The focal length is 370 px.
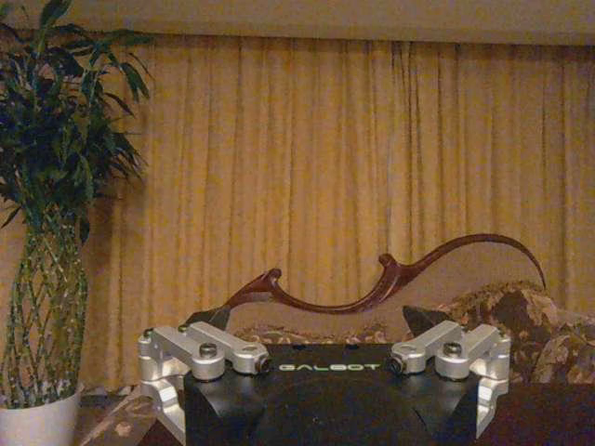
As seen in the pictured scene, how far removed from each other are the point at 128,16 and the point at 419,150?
193.4cm

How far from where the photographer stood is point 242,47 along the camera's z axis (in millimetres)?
2369

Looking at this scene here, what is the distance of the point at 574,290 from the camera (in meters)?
2.38

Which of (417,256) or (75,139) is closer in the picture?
(75,139)

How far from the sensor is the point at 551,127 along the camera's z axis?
2.43 m

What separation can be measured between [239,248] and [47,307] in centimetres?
105.2

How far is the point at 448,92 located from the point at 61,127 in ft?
7.35

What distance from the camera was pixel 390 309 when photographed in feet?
5.86

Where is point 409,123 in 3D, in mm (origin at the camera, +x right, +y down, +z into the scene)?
(723, -683, 2392)

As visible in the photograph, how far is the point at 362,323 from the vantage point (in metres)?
1.70

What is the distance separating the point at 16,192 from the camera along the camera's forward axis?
5.256 feet

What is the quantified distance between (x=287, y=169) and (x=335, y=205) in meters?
0.38

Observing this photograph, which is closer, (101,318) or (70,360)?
(70,360)

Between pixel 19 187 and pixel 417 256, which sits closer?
pixel 19 187

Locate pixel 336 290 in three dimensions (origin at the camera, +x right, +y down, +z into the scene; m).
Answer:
(0.239, 0.409, 2.373)

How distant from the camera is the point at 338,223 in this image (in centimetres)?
236.2

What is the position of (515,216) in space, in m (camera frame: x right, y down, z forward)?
(1.426, -0.068, 2.397)

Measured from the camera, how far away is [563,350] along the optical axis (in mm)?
1299

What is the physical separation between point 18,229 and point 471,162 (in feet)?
9.57

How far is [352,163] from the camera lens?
92.90 inches

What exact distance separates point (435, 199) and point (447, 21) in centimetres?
104.6
